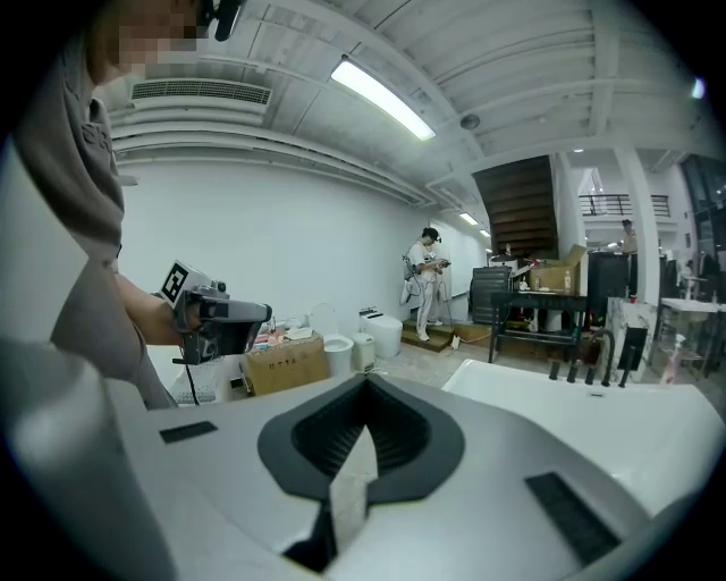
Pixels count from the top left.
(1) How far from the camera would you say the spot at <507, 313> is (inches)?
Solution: It's roughly 76.3 inches from the lens.
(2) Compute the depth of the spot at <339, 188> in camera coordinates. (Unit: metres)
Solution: It's about 2.213 metres away.
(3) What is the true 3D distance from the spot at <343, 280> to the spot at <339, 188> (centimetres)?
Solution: It's about 131.7 centimetres.
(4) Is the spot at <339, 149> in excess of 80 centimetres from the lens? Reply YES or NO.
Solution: YES
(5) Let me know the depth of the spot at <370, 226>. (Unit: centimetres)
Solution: I'd estimate 258.4 centimetres.
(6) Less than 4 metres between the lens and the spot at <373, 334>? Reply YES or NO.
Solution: YES
